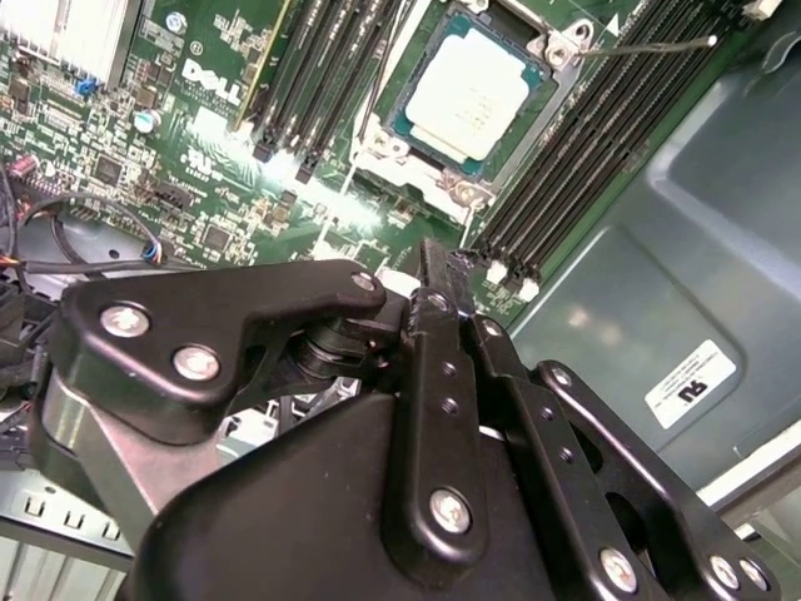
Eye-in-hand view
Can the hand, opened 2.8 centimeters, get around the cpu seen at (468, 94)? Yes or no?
no
